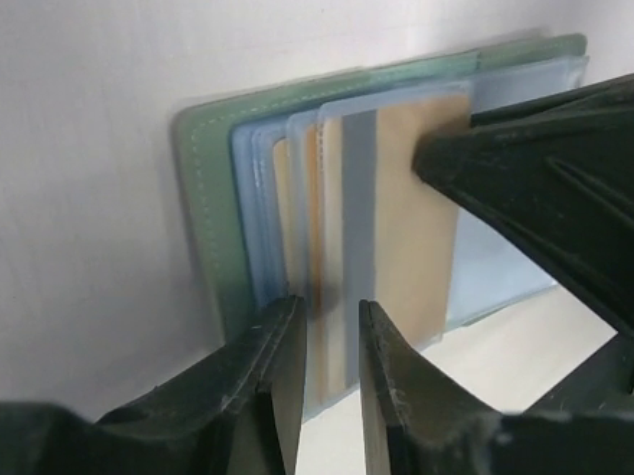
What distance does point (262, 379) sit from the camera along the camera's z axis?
0.296ft

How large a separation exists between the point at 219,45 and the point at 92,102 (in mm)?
31

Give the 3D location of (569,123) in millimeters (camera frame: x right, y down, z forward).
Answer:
(65, -29, 141)

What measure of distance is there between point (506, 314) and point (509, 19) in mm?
135

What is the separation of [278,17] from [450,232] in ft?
0.32

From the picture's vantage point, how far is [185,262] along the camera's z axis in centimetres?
14.4

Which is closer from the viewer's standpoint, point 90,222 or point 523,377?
point 90,222

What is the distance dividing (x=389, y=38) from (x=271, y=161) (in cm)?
5.0

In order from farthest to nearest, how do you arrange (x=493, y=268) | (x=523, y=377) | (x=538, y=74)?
(x=523, y=377), (x=493, y=268), (x=538, y=74)

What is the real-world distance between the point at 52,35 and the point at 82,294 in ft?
0.18

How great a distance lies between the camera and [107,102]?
0.389 feet

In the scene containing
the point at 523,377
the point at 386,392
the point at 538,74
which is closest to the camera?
the point at 386,392

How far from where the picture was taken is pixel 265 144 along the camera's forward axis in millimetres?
142

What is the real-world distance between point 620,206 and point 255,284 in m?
0.10

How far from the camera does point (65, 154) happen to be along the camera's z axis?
0.385 ft

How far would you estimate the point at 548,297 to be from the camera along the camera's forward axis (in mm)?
282

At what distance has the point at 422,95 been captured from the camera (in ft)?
0.55

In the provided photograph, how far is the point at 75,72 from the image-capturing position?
113mm

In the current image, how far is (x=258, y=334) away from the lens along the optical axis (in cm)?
11.1

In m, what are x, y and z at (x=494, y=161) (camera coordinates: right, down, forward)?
(0.050, -0.022, 0.157)

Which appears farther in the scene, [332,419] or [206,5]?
[332,419]

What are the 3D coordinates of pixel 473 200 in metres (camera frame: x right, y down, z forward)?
(0.046, -0.011, 0.163)
